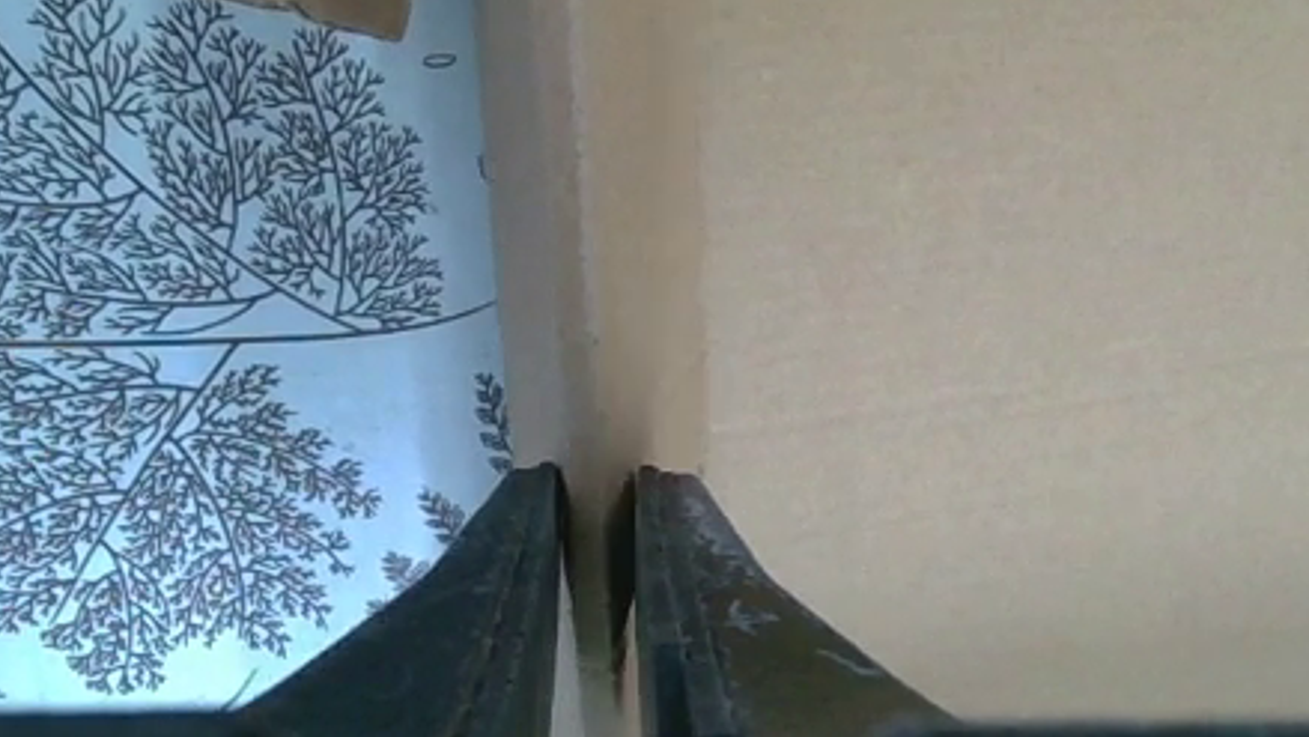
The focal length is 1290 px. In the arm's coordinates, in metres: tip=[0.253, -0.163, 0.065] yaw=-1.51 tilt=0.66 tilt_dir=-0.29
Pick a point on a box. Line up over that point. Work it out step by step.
Box: at (1188, 10)
Where the gripper would land: (553, 413)
Error right in the image ~ 0.109 m
Error up in the image ~ 0.055 m
Image right, in the arm's axes = (cos(yaw), sin(yaw)) = (cos(-1.51), sin(-1.51)) = (0.061, -0.998)
Image up, in the arm's axes = (-sin(yaw), cos(yaw)) = (0.998, 0.061)
Move = error right * image right + error up * image up = 0.109 * (0.061, -0.998) + 0.055 * (0.998, 0.061) = (0.062, -0.105) m
Target = tip + move = (0.253, -0.163) + (0.062, -0.105) = (0.315, -0.268) m
Distance to move = sqrt(0.062**2 + (-0.105)**2) = 0.122 m
Already lined up (within 0.02 m)? 0.122 >= 0.02, so no
